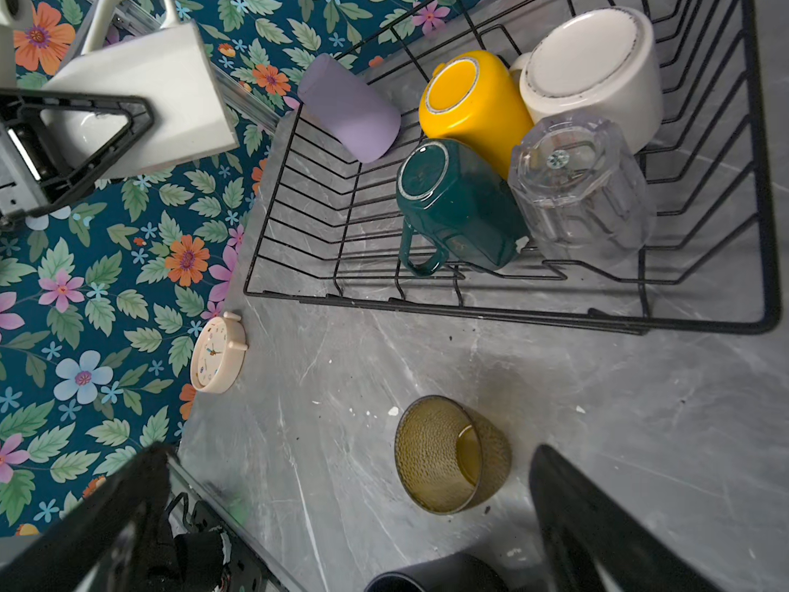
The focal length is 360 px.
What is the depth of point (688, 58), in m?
0.308
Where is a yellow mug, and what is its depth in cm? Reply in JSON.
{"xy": [473, 111], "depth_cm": 29.5}
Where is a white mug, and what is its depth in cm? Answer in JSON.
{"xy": [592, 68], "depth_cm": 25.0}
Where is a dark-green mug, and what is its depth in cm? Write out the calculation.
Position in the image: (455, 199)
Edge pixels: (456, 142), (464, 261)
Span in pixels = √((464 − 456)² + (261 − 142)²) = 119 px
Actual span ≈ 9.7 cm
Distance from the camera = focal length × actual span ÷ span in pixels = 360 × 9.7 ÷ 119 = 29.3 cm
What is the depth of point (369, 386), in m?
0.426
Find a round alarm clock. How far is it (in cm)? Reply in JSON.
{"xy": [216, 362], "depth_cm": 63.8}
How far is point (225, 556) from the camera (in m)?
0.479
